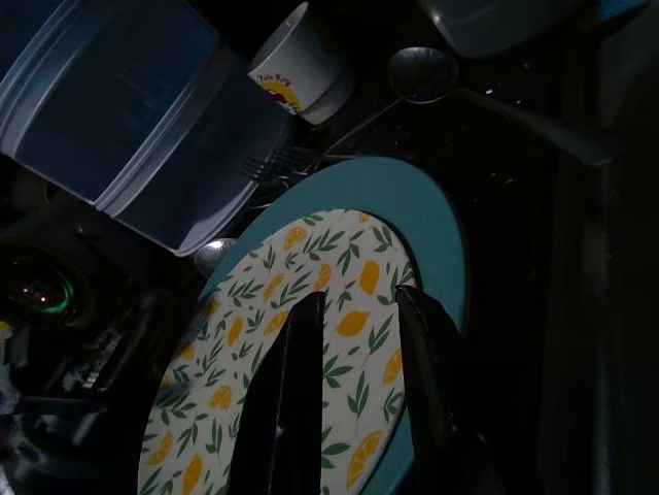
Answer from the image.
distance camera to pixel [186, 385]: 258 mm
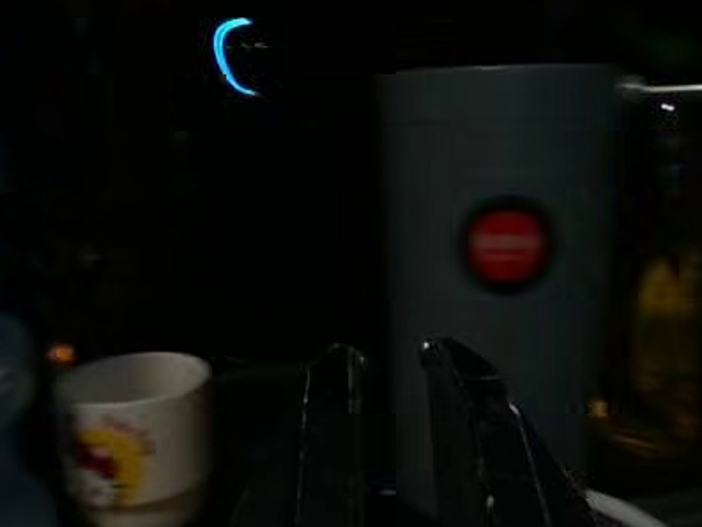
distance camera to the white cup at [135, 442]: 362 mm
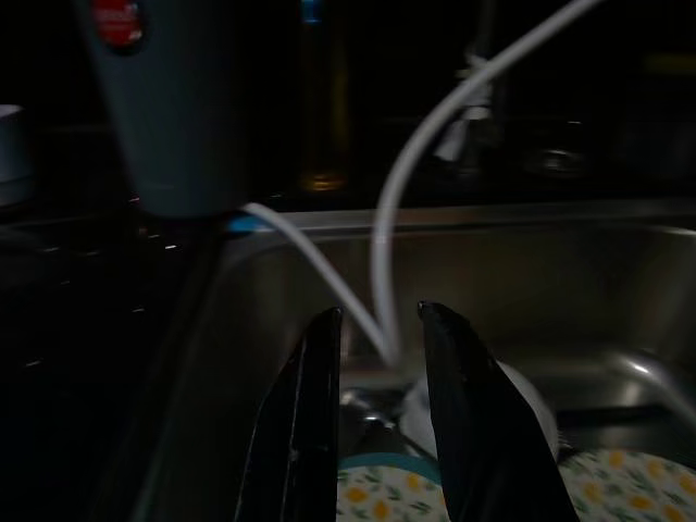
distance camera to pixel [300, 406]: 71 mm
